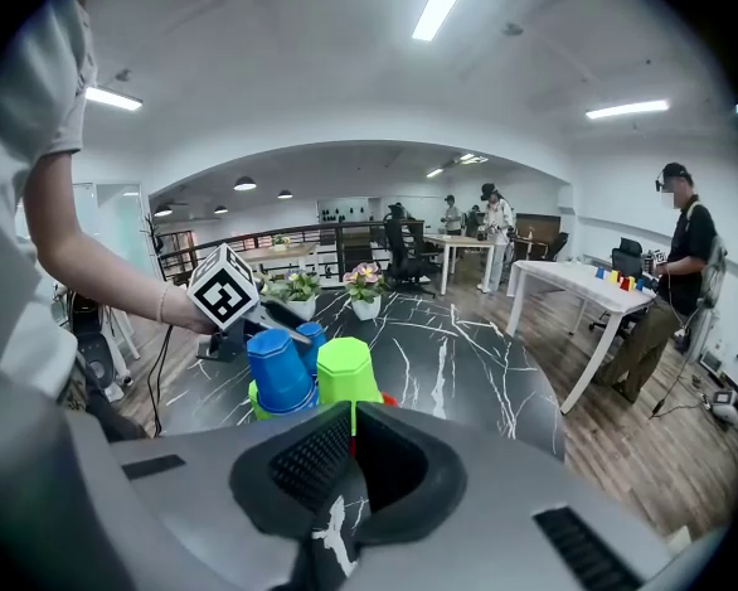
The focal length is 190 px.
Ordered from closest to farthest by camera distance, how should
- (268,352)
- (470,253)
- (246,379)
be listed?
(268,352), (246,379), (470,253)

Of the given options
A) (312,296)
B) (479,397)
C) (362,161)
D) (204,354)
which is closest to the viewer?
(204,354)

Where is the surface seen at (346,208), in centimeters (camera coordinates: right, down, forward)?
(-48.0, -196.5, 409.6)

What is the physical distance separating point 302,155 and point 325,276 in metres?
2.53

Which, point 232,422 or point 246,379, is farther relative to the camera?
point 246,379

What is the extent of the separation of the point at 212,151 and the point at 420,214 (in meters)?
4.26

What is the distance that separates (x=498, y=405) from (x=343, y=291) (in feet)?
2.04

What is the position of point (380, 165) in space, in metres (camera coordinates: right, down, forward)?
(0.294, -2.898, 3.843)

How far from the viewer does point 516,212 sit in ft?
12.74

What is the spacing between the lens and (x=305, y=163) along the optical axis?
3392 millimetres

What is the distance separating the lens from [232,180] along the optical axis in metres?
3.17

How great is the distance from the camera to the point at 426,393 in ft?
0.96

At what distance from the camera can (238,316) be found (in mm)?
206

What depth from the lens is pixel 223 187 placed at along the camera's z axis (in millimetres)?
3228

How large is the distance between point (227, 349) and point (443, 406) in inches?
13.66

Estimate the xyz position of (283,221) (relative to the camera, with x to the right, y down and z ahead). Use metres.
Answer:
(-1.876, -1.684, 3.897)

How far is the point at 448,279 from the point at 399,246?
60.99 inches

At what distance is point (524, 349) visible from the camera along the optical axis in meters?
0.37

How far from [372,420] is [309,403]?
0.15 m

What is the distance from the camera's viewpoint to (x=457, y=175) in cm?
424.9

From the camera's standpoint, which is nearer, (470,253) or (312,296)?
(312,296)

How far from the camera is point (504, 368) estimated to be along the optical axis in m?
0.33
